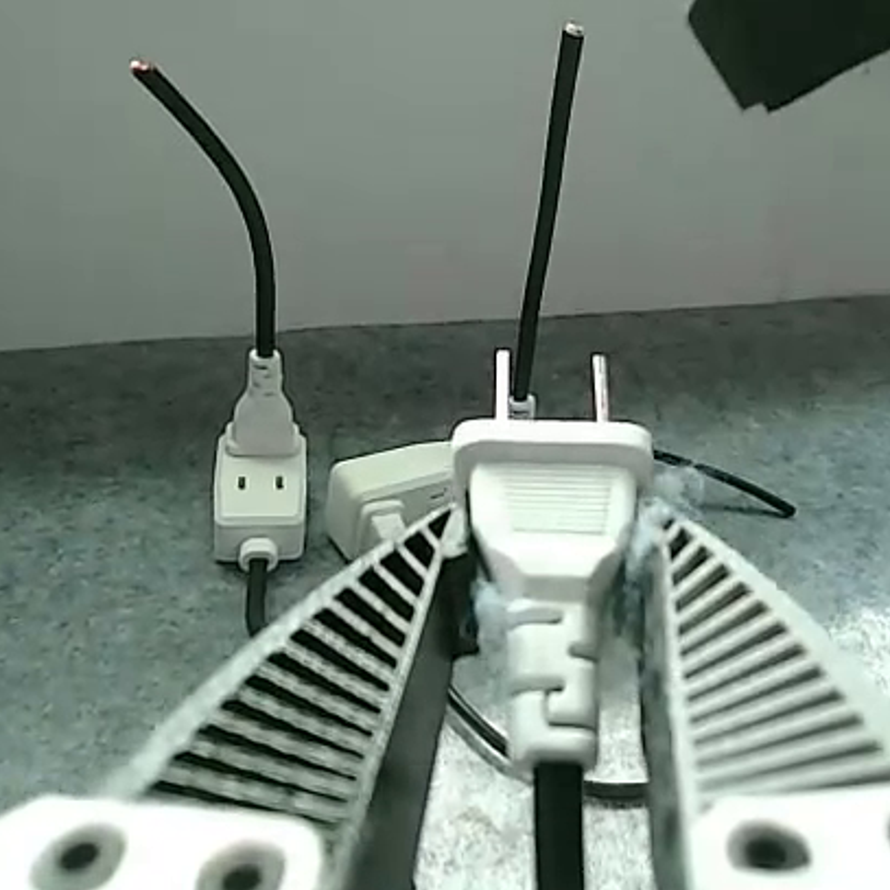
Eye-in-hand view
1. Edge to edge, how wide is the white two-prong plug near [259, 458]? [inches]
Somewhere near 1.1 in.
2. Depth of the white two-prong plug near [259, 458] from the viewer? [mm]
The camera is 331 mm from the white two-prong plug near [259, 458].
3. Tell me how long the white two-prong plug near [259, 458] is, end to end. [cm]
I make the white two-prong plug near [259, 458] about 6.2 cm.
